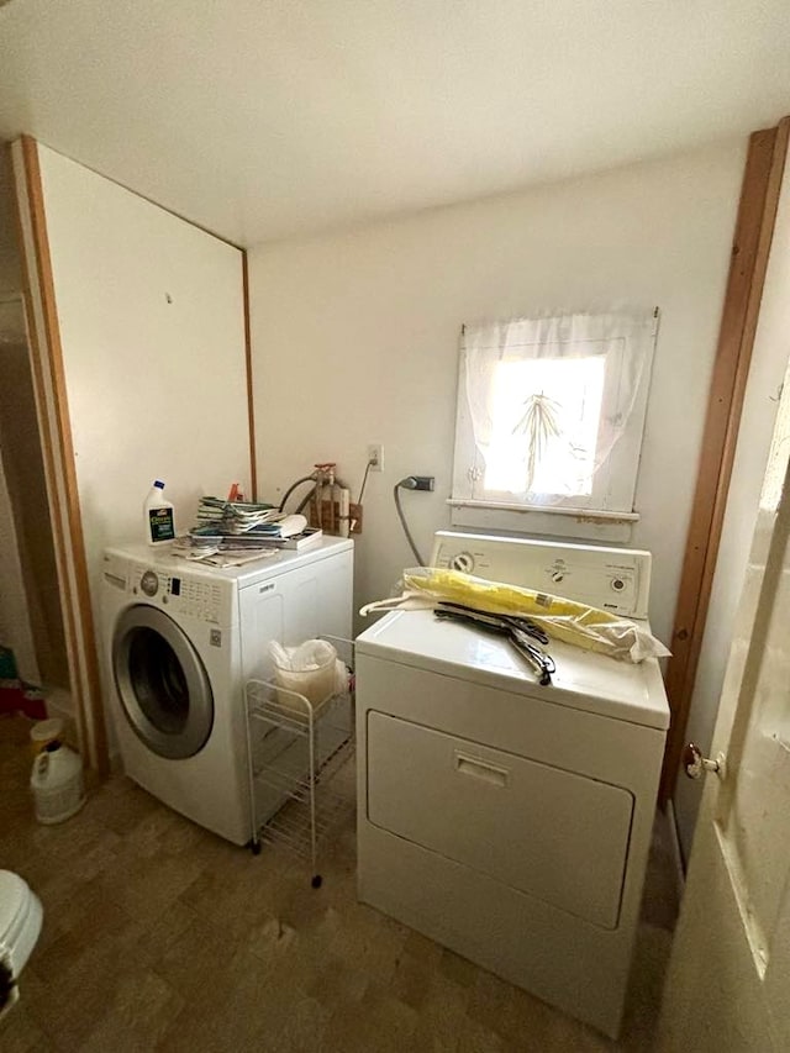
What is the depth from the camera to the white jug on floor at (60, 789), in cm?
150.2
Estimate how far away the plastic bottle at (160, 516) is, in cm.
156.1
